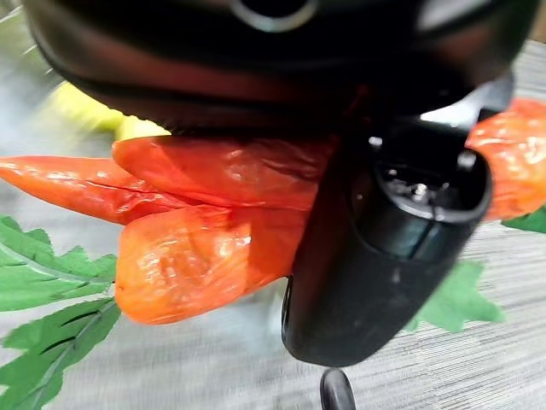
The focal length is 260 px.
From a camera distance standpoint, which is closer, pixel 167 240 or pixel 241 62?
pixel 241 62

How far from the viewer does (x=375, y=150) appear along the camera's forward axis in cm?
5.5

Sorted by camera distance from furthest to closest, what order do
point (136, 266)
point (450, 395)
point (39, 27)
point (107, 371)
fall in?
point (450, 395) → point (107, 371) → point (136, 266) → point (39, 27)

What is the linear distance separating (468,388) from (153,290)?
0.832 metres

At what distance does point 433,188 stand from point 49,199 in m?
0.117

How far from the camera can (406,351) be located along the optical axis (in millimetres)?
628

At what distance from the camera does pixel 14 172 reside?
0.282ft

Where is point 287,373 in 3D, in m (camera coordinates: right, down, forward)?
(0.003, 0.340, 0.552)

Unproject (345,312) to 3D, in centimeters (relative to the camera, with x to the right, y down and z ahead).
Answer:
(1.6, 2.6, 6.8)

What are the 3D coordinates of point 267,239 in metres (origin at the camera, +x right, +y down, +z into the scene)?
(-0.005, 0.007, 0.072)

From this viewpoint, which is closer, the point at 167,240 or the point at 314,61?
the point at 314,61

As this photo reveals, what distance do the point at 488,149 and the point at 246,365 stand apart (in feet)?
1.953

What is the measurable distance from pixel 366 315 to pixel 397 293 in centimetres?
1.1

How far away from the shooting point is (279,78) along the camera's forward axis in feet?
0.171

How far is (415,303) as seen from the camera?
65 millimetres

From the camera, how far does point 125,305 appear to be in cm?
6.5

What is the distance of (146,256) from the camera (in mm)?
69

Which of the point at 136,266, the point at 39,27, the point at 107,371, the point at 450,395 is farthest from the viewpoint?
the point at 450,395

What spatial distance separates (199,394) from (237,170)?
0.587m

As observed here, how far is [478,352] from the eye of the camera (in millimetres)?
665

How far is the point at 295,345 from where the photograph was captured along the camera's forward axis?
8.2 centimetres

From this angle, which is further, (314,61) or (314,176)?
(314,176)

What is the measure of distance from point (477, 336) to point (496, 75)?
2.836ft
